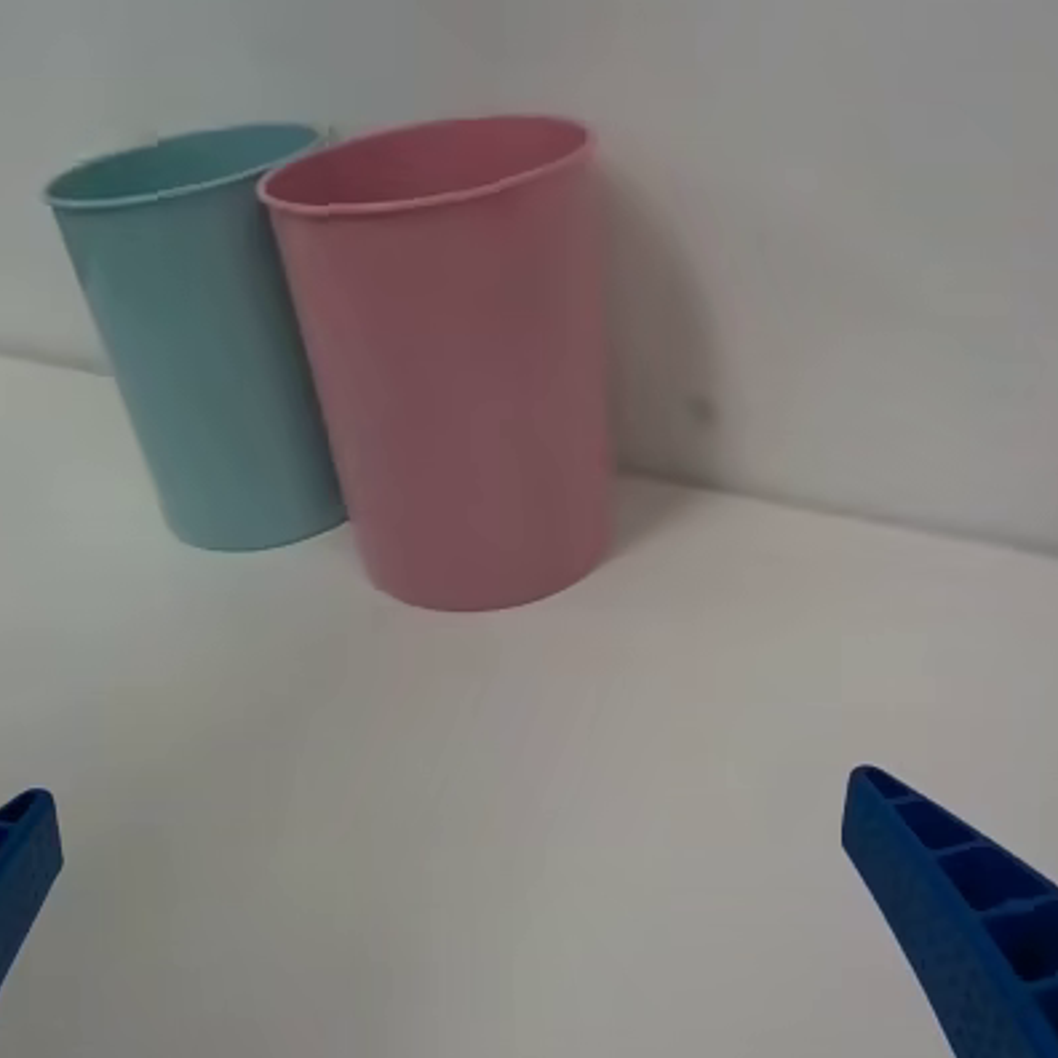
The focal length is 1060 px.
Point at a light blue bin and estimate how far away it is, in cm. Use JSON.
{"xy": [204, 348], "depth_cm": 57.2}
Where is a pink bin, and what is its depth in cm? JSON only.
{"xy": [466, 375], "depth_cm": 48.9}
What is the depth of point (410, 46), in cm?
59.5
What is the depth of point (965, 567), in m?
0.529
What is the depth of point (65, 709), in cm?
53.9
